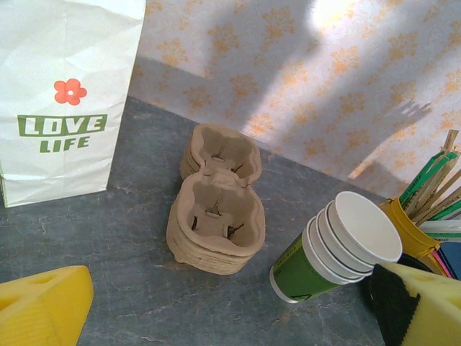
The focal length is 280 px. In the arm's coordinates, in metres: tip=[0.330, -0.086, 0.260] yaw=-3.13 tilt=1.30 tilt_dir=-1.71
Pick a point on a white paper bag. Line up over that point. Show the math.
White paper bag: pixel (68, 50)
Going straight down, the gripper lands: below the picture
Gap right in the picture ≈ -0.116 m
Gap up in the picture ≈ 0.179 m
Picture right, in the arm's axes = (cos(yaw), sin(yaw)) = (cos(-3.13), sin(-3.13)) = (-1.000, -0.012)
Picture up, in the arm's axes = (-sin(yaw), cos(yaw)) = (0.012, -1.000)
Move = gap right * picture right + gap up * picture up = -0.116 * (-1.000, -0.012) + 0.179 * (0.012, -1.000) = (0.118, -0.178) m
New position = tip + move = (0.330, -0.086) + (0.118, -0.178) = (0.448, -0.264) m
Distance to move = sqrt(0.118^2 + (-0.178)^2) = 0.214 m
Lined up before the move (within 0.02 m)? 0.214 >= 0.02, so no
